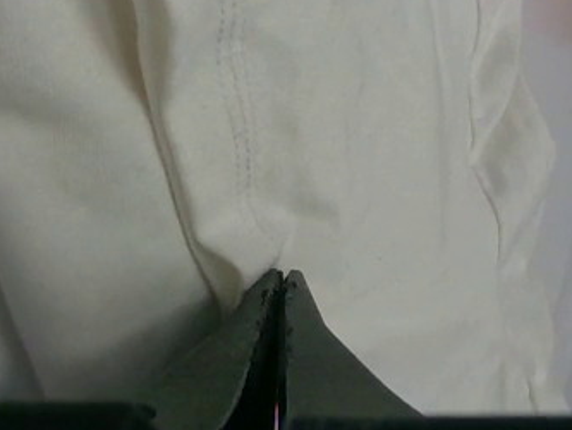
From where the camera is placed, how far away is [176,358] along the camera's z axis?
127 millimetres

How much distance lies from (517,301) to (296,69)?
19.0 centimetres

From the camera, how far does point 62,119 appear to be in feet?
0.345

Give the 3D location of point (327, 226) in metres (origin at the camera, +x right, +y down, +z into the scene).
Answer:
(0.010, 0.003, 0.168)

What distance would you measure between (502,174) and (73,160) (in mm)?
208

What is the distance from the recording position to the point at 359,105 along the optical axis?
18.2cm

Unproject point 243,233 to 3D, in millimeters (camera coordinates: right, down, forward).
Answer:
(-9, 4, 139)

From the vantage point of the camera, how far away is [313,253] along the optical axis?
6.45 inches

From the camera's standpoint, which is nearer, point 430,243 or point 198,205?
point 198,205

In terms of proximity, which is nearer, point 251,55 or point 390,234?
point 251,55

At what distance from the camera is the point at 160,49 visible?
0.119 m

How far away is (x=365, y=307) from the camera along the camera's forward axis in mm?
186

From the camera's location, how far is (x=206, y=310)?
13.4cm

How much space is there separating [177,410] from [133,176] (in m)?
0.052

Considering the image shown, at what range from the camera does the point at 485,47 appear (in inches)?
10.42

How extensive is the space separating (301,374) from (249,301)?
0.035 meters

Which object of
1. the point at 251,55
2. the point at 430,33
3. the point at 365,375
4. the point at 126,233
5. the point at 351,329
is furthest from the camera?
the point at 430,33

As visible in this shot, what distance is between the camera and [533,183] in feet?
0.962

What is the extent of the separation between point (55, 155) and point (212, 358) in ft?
0.131

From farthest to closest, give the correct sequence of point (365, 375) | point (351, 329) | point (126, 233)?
point (351, 329)
point (126, 233)
point (365, 375)

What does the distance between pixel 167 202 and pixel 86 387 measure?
1.37 inches

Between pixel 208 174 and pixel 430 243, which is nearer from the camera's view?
pixel 208 174

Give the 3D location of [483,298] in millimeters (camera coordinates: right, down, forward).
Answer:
(77, 32, 259)
